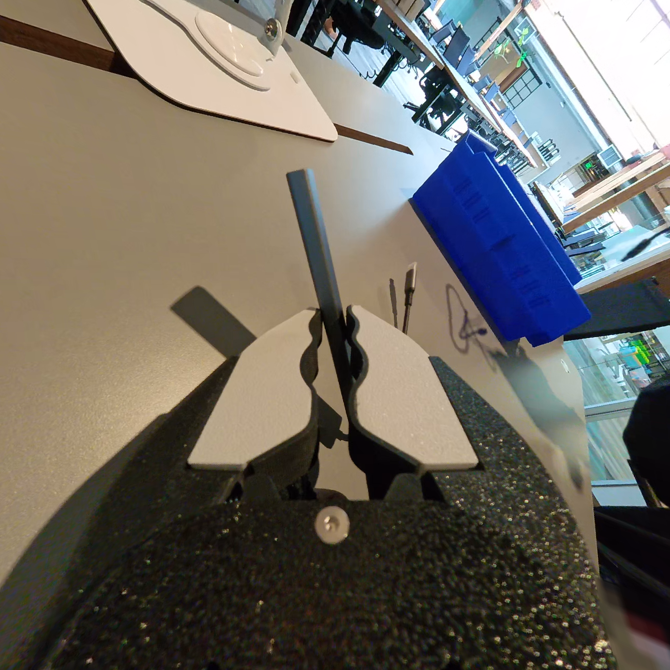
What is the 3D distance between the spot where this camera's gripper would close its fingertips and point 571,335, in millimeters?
1067

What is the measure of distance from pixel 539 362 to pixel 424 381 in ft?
1.683

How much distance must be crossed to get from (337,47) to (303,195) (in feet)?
14.748

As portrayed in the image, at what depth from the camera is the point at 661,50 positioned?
3989 millimetres

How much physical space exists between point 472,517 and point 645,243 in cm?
616.2

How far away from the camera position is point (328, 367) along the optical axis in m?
0.186

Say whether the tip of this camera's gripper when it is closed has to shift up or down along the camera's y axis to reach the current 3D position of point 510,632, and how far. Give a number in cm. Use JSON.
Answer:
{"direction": "down", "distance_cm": 5.1}

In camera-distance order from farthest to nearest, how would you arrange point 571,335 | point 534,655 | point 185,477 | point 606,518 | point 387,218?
point 571,335, point 606,518, point 387,218, point 185,477, point 534,655

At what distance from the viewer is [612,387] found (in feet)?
11.463

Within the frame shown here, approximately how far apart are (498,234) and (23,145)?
43.5cm

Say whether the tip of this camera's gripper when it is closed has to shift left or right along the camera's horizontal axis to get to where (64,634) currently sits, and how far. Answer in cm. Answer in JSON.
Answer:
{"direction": "left", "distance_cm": 3.9}

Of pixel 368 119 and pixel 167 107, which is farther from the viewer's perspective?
pixel 368 119

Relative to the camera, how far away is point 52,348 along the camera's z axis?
0.347 feet

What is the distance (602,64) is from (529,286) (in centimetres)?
698.6

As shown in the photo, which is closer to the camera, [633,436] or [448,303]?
[448,303]

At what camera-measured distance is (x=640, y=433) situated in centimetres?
38.8

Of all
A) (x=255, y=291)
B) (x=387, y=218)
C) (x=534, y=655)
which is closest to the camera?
(x=534, y=655)

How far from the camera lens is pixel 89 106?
15.7cm

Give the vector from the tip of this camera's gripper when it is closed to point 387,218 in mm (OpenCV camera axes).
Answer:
(64, -132, 197)

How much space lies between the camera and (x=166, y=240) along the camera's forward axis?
0.153 metres

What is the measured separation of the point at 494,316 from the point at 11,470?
0.479 meters

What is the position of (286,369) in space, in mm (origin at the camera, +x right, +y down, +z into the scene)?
(-16, 11, 90)

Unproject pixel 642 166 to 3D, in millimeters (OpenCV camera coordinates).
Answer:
(5007, -2746, 4576)

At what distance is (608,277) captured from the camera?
1.446 metres

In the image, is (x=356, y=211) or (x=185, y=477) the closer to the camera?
(x=185, y=477)

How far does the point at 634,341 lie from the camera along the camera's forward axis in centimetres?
369.4

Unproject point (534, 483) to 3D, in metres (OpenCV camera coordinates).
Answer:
(0.043, 0.032, 0.061)
